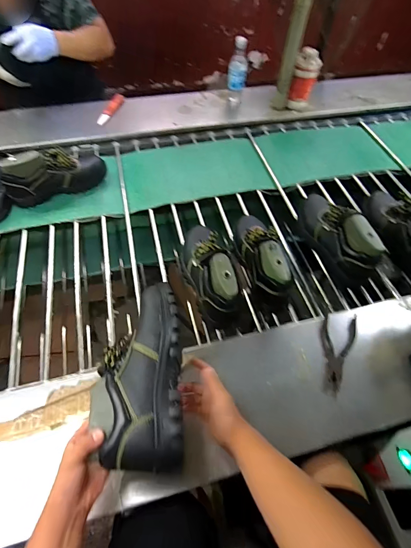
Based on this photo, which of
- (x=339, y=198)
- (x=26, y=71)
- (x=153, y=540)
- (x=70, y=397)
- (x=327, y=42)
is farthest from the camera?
(x=327, y=42)

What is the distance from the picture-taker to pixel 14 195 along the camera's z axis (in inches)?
36.57

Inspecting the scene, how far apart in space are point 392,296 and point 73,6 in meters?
1.592

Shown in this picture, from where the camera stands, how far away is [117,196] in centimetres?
100.6

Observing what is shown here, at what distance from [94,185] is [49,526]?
88.4 cm

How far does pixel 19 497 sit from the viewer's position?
526 millimetres

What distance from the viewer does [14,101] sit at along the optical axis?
61.77 inches

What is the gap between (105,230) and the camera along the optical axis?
36.50 inches

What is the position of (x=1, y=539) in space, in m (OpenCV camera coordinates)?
(-0.321, 0.418, 0.498)

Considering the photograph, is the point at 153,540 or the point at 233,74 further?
the point at 233,74

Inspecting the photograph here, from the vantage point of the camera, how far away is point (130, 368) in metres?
0.481

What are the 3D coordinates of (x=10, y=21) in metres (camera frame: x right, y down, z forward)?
(-0.772, -1.001, 1.253)

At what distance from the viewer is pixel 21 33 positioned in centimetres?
109.9

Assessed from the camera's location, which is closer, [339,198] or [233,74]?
[339,198]

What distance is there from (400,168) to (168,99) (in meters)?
0.960

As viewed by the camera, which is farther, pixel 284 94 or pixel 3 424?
pixel 284 94

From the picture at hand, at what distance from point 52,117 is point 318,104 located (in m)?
1.166

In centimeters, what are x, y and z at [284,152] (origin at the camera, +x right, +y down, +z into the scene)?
(30.9, -47.4, 123.3)

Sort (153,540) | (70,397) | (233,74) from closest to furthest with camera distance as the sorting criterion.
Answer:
(153,540)
(70,397)
(233,74)

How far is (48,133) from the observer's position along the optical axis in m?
1.402

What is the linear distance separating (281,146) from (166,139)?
450 millimetres

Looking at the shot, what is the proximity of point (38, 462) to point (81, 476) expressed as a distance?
184mm

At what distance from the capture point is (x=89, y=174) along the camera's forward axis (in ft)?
3.262
